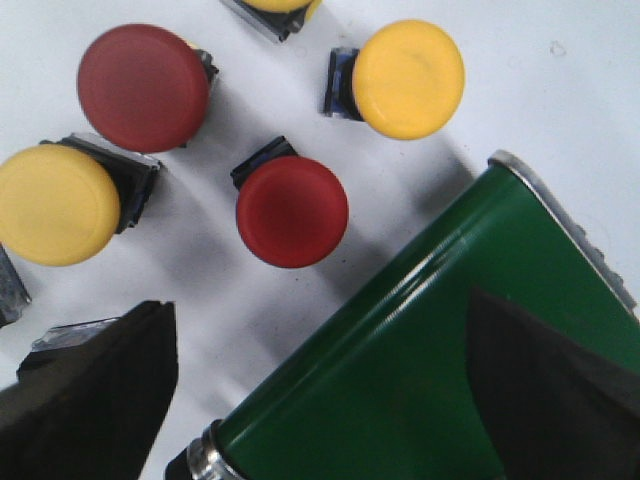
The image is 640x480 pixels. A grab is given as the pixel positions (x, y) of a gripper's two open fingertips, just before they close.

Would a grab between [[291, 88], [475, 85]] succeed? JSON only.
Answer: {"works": true}

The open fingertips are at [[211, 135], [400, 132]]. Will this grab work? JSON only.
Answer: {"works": false, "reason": "finger_hits_object"}

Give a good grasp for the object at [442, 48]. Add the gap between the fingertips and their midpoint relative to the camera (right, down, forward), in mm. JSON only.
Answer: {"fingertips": [[369, 5], [401, 163]], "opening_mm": 61, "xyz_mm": [25, -51, 191]}

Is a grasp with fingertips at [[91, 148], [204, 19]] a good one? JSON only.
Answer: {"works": true}

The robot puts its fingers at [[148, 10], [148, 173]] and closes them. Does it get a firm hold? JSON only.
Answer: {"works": true}

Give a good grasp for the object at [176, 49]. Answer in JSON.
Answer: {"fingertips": [[139, 176], [180, 8]]}

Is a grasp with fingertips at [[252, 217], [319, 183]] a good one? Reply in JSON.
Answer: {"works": false, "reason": "too_narrow"}

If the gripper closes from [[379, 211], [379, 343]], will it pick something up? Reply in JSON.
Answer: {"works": false, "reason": "misses"}

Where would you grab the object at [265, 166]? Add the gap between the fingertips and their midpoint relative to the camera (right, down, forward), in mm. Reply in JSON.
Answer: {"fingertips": [[216, 237], [354, 164]], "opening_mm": 61, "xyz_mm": [-14, -7, 194]}

